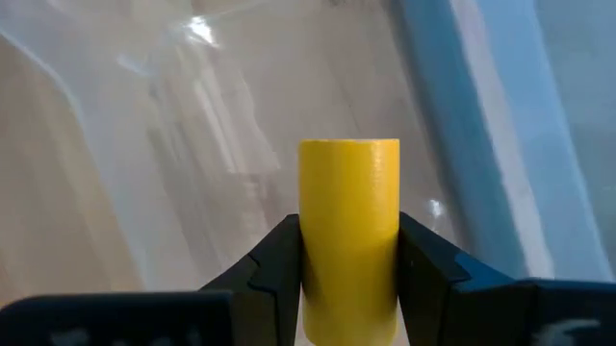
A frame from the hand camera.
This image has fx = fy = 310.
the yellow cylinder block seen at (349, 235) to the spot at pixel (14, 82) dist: 18.7 centimetres
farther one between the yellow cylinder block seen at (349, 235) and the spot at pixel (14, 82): the spot at pixel (14, 82)
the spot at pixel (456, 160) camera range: 16.3 centimetres
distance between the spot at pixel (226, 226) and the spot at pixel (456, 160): 12.5 centimetres
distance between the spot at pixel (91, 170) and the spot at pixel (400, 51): 17.2 centimetres
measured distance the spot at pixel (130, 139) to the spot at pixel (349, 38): 12.5 centimetres
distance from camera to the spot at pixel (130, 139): 16.0 centimetres
